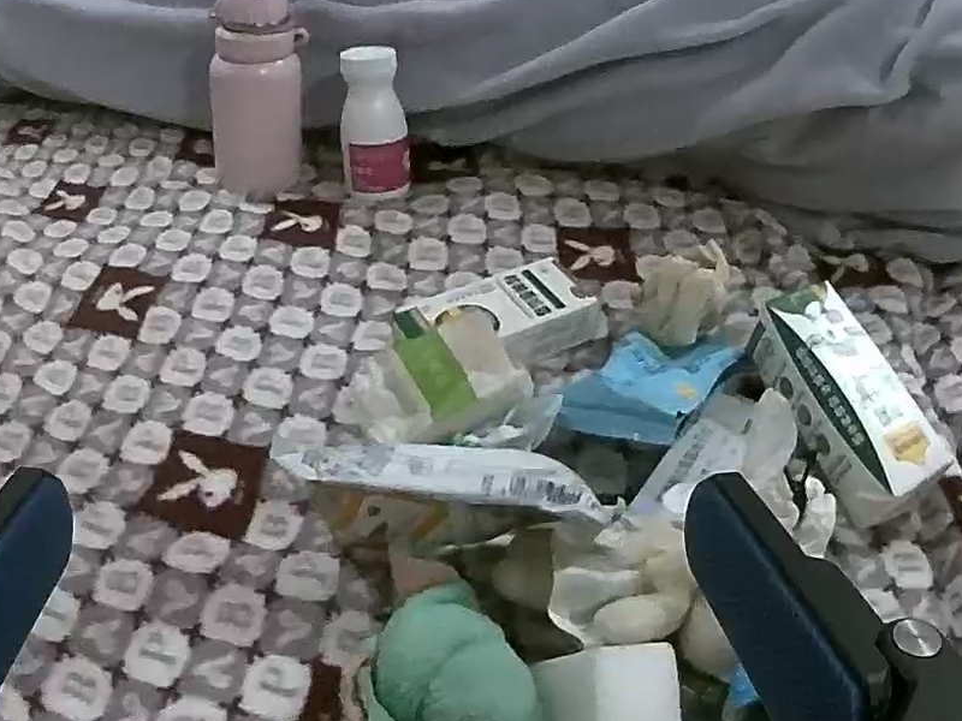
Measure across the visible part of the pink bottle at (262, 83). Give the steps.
Physical size ≈ 6.6 cm
Opposite edges: (209, 81), (300, 86)
Size in pixels = √((300 - 209)² + (86 - 81)²) = 91 px
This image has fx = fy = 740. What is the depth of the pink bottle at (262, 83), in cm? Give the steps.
Distance = focal length × physical size / size in pixels = 740 × 6.6 / 91 = 53.7 cm
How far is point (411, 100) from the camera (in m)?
0.525
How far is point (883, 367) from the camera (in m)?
0.293
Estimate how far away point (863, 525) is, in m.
0.274
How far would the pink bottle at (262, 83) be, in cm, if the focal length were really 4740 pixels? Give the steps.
Distance = focal length × physical size / size in pixels = 4740 × 6.6 / 91 = 343.8 cm
